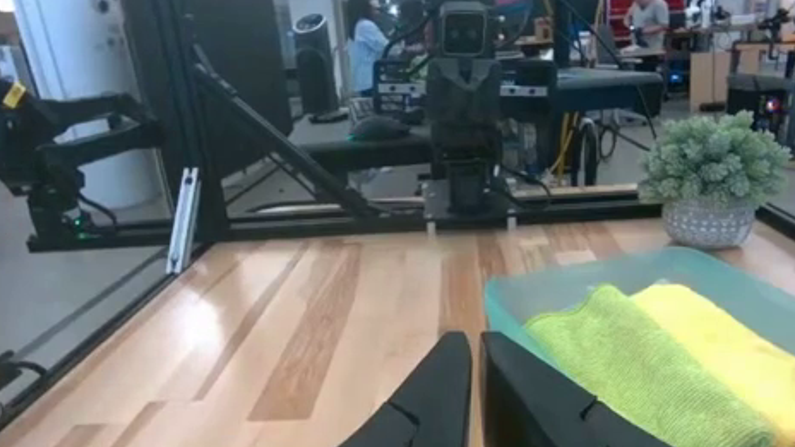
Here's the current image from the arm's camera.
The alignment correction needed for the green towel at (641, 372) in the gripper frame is 11 centimetres right and 12 centimetres down.
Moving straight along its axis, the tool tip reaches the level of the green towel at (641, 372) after 18 centimetres.
